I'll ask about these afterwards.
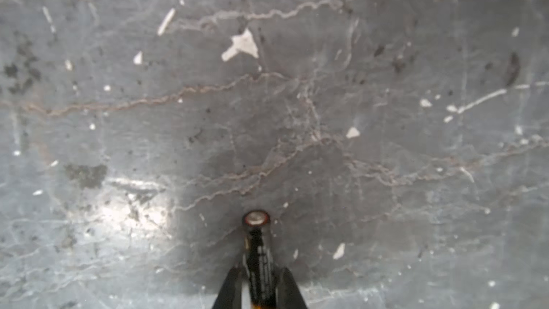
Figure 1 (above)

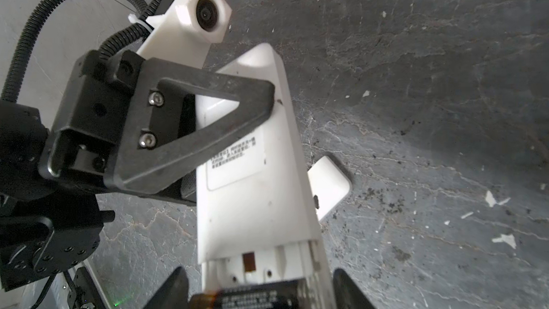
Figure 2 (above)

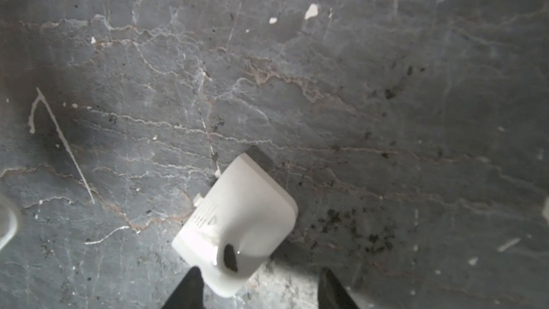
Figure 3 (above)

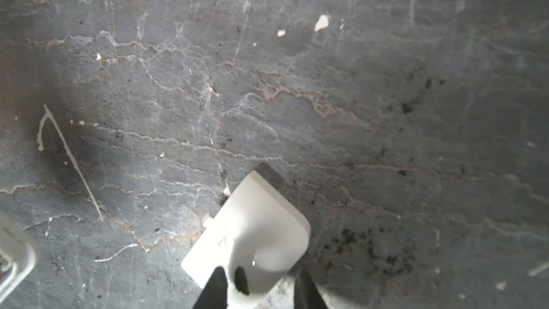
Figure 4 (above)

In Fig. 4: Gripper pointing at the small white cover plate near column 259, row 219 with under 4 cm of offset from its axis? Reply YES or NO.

YES

